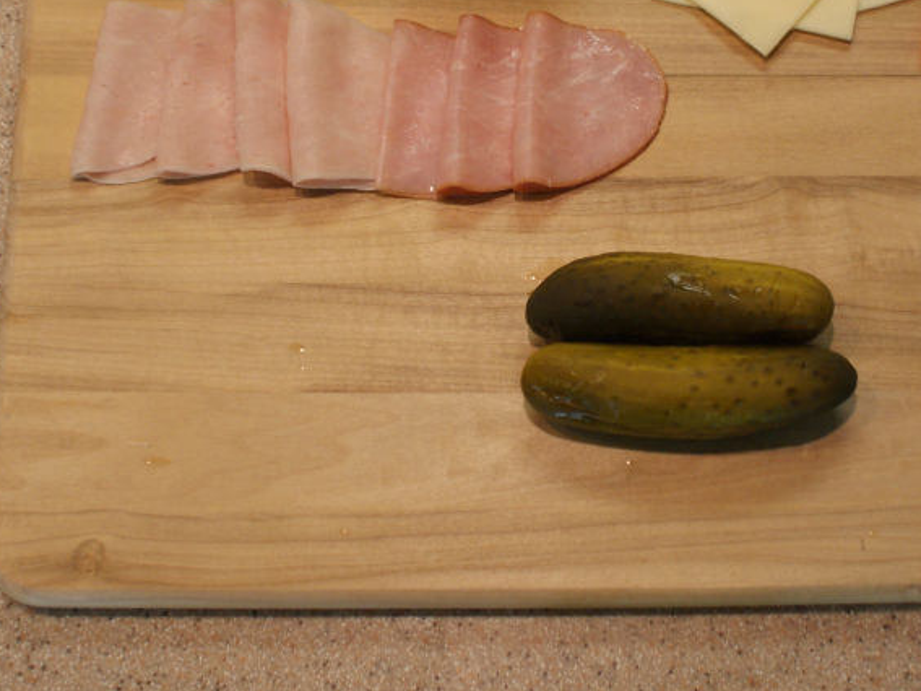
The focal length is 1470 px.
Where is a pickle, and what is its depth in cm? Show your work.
Position in the image: (684, 386)
Endpoints: (520, 391), (855, 386)
Size in the image = sqrt((855 - 520)**2 + (391 - 386)**2) = 335 px
Physical size ~ 10.4 cm
Distance from the camera = focal length * physical size / size in the image = 1470 * 10.4 / 335 = 45.6 cm
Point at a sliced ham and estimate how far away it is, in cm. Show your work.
Position in the image: (359, 101)
Endpoints: (91, 90), (658, 108)
Size in the image = sqrt((658 - 91)**2 + (108 - 90)**2) = 567 px
Physical size ~ 20.0 cm
Distance from the camera = focal length * physical size / size in the image = 1470 * 20.0 / 567 = 51.9 cm
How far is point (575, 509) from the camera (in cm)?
48.4
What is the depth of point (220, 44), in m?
0.53
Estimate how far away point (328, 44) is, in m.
0.52
